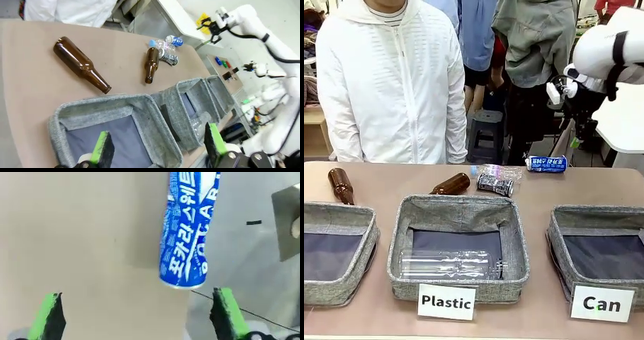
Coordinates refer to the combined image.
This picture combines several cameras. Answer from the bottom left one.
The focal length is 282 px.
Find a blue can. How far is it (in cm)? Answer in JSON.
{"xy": [191, 225], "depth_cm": 26.9}
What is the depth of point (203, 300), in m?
1.357
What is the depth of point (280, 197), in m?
1.300
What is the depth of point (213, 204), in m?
0.271
